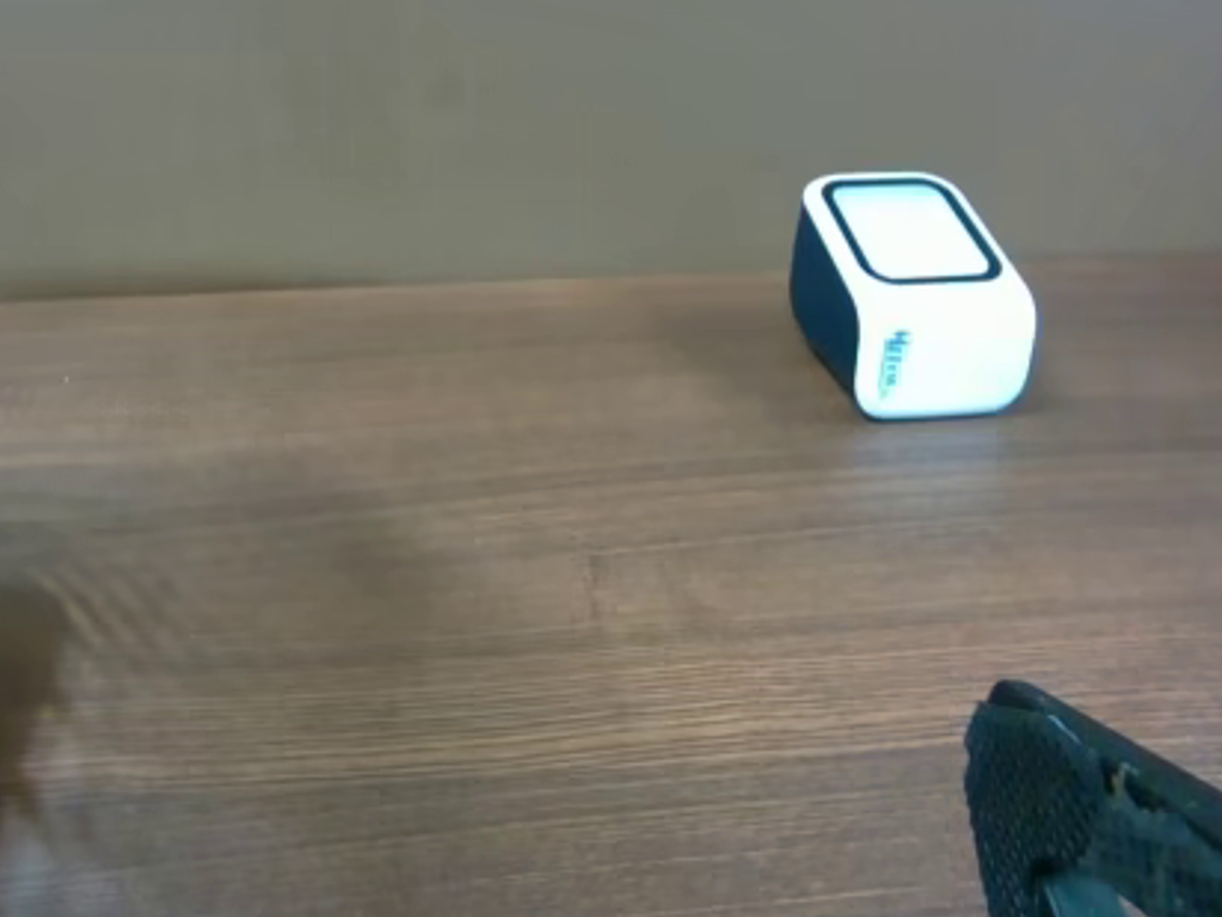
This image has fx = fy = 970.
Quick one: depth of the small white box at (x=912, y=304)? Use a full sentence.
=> The small white box at (x=912, y=304) appears at a camera distance of 0.450m.
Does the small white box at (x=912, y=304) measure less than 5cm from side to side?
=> no
